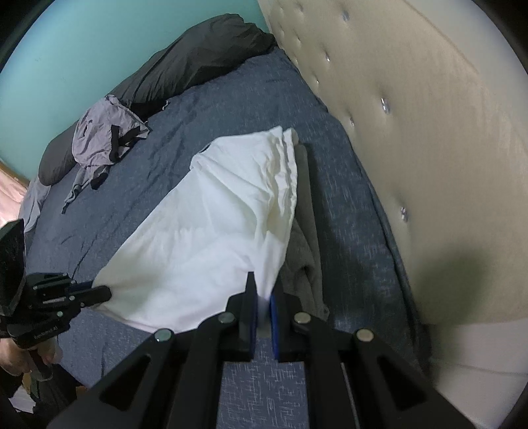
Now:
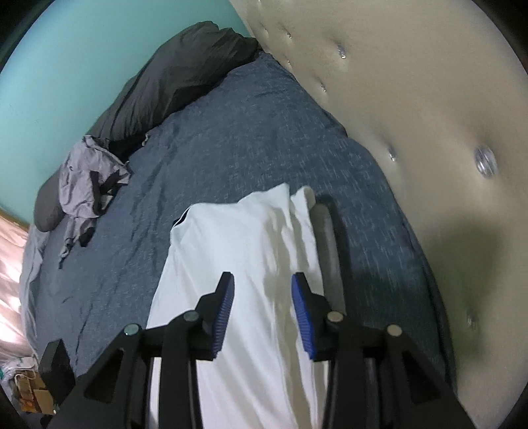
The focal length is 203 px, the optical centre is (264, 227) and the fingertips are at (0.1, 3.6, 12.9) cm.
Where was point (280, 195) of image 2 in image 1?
[276, 133]
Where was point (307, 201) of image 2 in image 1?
[292, 138]
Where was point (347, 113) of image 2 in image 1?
[330, 98]
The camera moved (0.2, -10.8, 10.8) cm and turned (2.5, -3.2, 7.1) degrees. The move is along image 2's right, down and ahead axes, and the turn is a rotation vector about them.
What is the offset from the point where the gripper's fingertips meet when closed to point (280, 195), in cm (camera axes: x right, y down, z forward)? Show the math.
In image 1: (276, 133)
Lens distortion: too large to triangulate
Depth ≈ 20.0 cm
Right of the camera = (x - centre x) * depth / focal length = (280 - 264) * 20.0 / 203 = 1.6 cm
Down from the camera = (y - centre y) * depth / focal length = (195 - 227) * 20.0 / 203 = -3.2 cm
Offset = (right, down, depth) - fingertips = (1.6, -3.2, 20.0) - (0.1, 3.6, 12.9) = (1.5, -6.8, 7.1) cm
Between the fingers? no
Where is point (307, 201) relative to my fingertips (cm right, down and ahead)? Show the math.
In image 1: (292, 138)
Lens distortion: too large to triangulate
Depth ≈ 18.9 cm
Right of the camera = (x - centre x) * depth / focal length = (307 - 264) * 18.9 / 203 = 4.0 cm
Down from the camera = (y - centre y) * depth / focal length = (201 - 227) * 18.9 / 203 = -2.4 cm
Offset = (right, down, depth) - fingertips = (4.0, -2.4, 18.9) - (0.1, 3.6, 12.9) = (3.9, -6.0, 6.0) cm
Between the fingers? no
